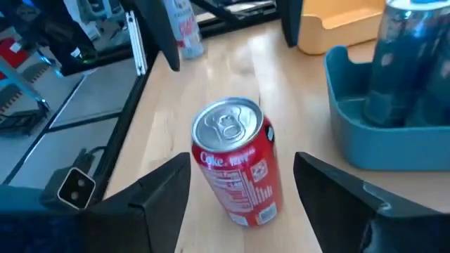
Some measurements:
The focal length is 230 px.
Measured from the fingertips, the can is 2in away.
